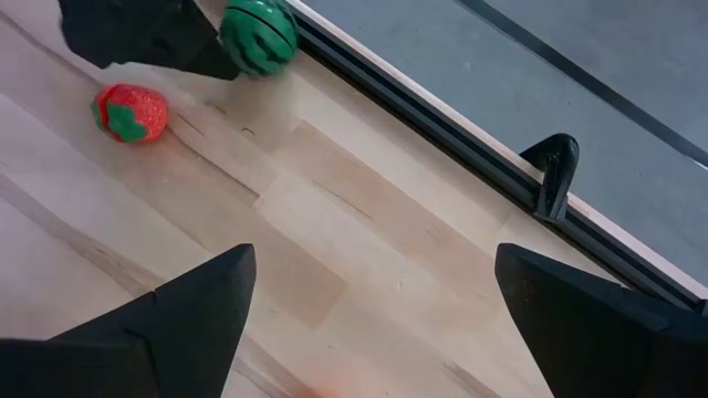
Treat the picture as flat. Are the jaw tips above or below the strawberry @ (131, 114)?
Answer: below
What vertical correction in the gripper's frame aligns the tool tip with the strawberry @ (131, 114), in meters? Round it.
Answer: up 0.02m
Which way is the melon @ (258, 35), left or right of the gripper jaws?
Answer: left
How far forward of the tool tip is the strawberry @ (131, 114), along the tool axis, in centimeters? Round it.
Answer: 16cm
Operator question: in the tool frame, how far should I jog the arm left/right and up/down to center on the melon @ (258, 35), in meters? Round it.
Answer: left 0.08m, up 0.07m
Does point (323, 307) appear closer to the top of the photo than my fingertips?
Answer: no
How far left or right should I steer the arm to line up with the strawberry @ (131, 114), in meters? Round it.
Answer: left 0.17m
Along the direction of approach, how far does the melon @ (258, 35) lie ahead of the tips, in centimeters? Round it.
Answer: 19cm
